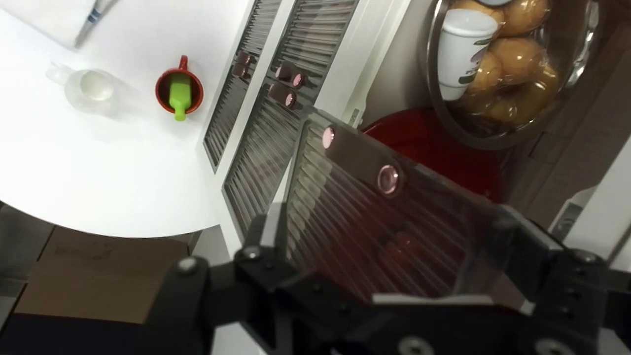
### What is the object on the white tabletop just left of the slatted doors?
A red cup with something green in it

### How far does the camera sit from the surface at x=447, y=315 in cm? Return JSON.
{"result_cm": 9.3}

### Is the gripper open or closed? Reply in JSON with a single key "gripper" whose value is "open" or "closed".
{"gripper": "open"}

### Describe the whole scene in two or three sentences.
A black gripper at the bottom of the view is in front of a cabinet with ribbed, see-through doors and light-coloured frames. To the left is a white table with a curved edge, holding a red cup with something green in it and a small clear container. On the right, a rounded container with a clear lid holds round orange-brown items and a white cup-like object, with something red nearby.

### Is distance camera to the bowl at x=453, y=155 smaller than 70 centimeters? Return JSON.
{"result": true}

